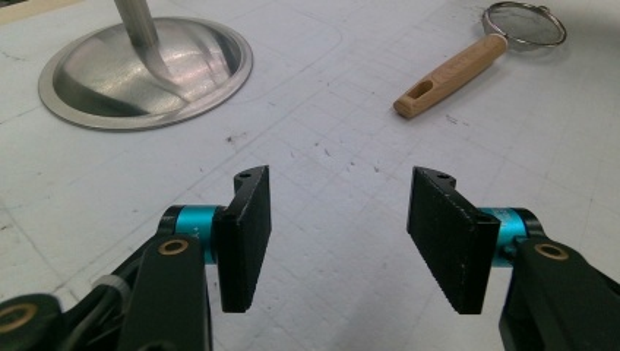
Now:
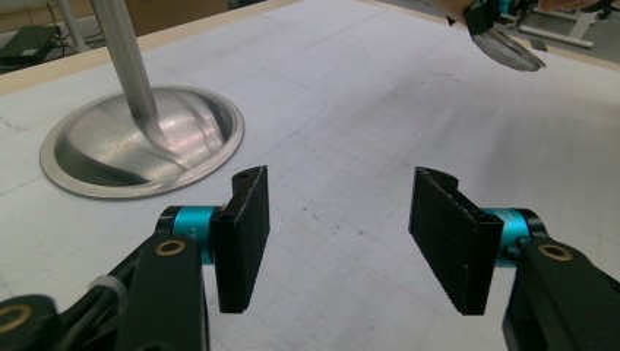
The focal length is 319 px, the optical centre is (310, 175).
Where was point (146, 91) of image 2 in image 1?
[147, 19]
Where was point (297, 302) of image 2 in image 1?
[305, 236]
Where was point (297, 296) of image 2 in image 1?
[305, 230]
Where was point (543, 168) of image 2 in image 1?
[586, 109]
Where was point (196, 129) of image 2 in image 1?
[201, 61]
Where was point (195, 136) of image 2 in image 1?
[200, 69]
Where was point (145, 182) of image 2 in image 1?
[146, 113]
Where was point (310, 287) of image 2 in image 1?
[320, 222]
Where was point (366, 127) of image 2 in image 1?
[386, 62]
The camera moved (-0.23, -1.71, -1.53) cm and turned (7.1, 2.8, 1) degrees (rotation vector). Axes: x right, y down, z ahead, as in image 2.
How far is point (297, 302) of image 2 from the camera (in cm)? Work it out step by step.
Same point in image 1: (305, 236)
Lens distortion: small
Corrected for the turn = (305, 236) rotated by (-7.1, -2.8, -1) degrees = (290, 279)
Parallax in y = 279 - 302 = -23 px
Pixels from centre = 279 - 175 = 104 px
Depth = (focal length * move down - pixels from centre * move ahead) / parallax = (319 * (-1.71) - 104 * (-1.53)) / (-23) = (-545.49 - (-159.12)) / (-23) = -386.37 / (-23) = 16.8 cm
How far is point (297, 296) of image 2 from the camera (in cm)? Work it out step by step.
Same point in image 1: (305, 230)
Lens distortion: small
Corrected for the turn = (305, 230) rotated by (-7.1, -2.8, -1) degrees = (290, 272)
Parallax in y = 272 - 296 = -24 px
Pixels from centre = 272 - 175 = 97 px
Depth = (focal length * move down - pixels from centre * move ahead) / parallax = (319 * (-1.71) - 97 * (-1.53)) / (-24) = (-545.49 - (-148.41)) / (-24) = -397.08 / (-24) = 16.5 cm
